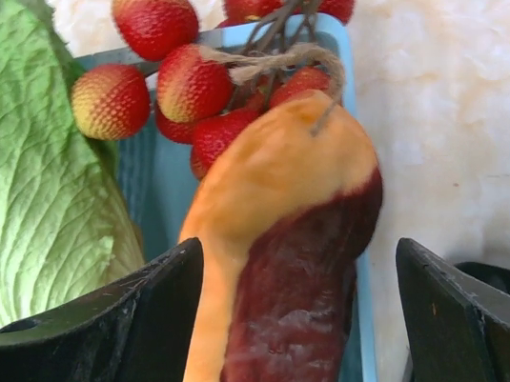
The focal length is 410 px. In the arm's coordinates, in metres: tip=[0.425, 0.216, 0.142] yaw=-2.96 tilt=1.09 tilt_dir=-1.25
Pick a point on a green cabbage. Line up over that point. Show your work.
Green cabbage: pixel (20, 174)
Going straight down, the gripper lands at: (304, 247)
Offset right in the image ~ -0.126 m
Offset up in the image ~ 0.031 m
Image right, in the arm's axes = (cos(yaw), sin(yaw)) = (cos(-2.96), sin(-2.96)) = (-0.984, -0.181)
Image up, in the arm's axes = (-sin(yaw), cos(yaw)) = (0.181, -0.984)
Move = offset right * image right + offset up * image up = -0.126 * (-0.984, -0.181) + 0.031 * (0.181, -0.984) = (0.130, -0.008) m
Goal = tip + move = (0.425, 0.216) + (0.130, -0.008) = (0.555, 0.208) m
Length of the move = sqrt(0.130**2 + (-0.008)**2) = 0.130 m
Lined up before moving (within 0.02 m)? 0.130 >= 0.02, so no
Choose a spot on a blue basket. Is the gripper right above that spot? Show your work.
Blue basket: pixel (157, 186)
Going straight down, the gripper lands at: (304, 247)
Offset right in the image ~ -0.137 m
Offset up in the image ~ 0.053 m
Image right, in the arm's axes = (cos(yaw), sin(yaw)) = (cos(-2.96), sin(-2.96)) = (-0.984, -0.181)
Image up, in the arm's axes = (-sin(yaw), cos(yaw)) = (0.181, -0.984)
Move = offset right * image right + offset up * image up = -0.137 * (-0.984, -0.181) + 0.053 * (0.181, -0.984) = (0.144, -0.027) m
Goal = tip + move = (0.425, 0.216) + (0.144, -0.027) = (0.569, 0.189) m
Length of the move = sqrt(0.144**2 + (-0.027)**2) = 0.147 m
Lined up (within 0.02 m)? 0.147 >= 0.02, so no
